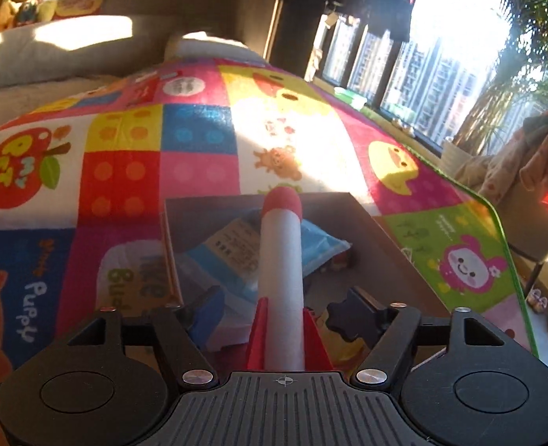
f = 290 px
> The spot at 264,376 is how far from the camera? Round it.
~0.06 meters
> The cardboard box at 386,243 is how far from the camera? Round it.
~0.27 meters
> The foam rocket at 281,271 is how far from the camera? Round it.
~0.16 meters
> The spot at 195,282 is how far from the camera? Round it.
~0.21 meters
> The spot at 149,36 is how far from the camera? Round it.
~0.96 meters
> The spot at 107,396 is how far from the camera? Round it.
~0.05 meters
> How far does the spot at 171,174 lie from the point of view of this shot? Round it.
~0.33 meters
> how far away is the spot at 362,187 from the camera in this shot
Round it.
~0.43 meters
